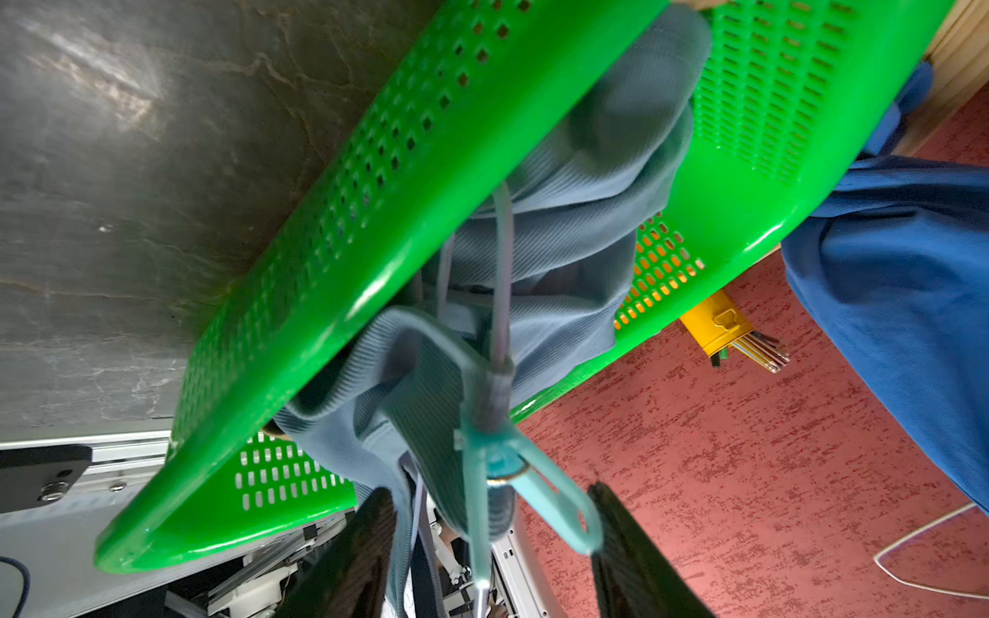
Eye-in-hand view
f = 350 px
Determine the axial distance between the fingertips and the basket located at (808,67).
About 3.6 inches
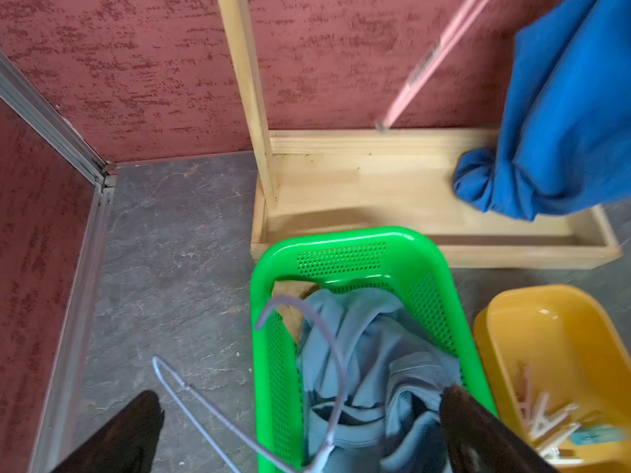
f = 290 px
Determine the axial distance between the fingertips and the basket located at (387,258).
About 12.8 inches
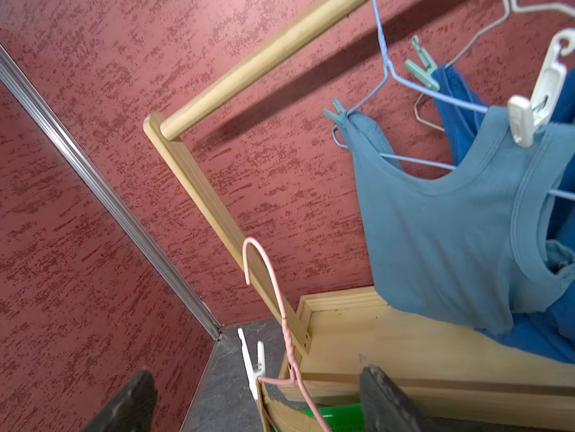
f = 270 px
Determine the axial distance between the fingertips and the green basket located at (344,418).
About 7.3 inches
